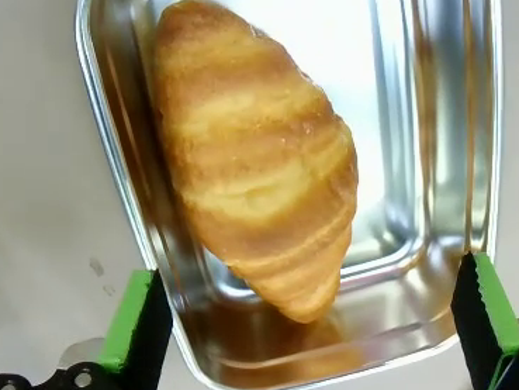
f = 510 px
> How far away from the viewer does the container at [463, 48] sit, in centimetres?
16.7
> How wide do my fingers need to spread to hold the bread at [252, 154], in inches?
2.6
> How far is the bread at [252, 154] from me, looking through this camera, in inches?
6.6
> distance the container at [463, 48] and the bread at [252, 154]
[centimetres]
8.1
